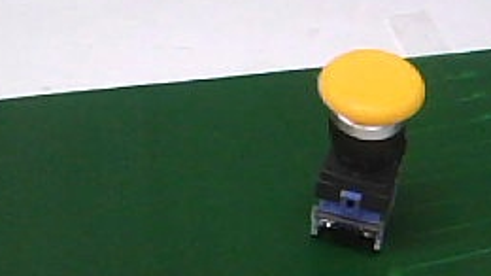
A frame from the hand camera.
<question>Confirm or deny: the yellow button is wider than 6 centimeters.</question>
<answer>no</answer>
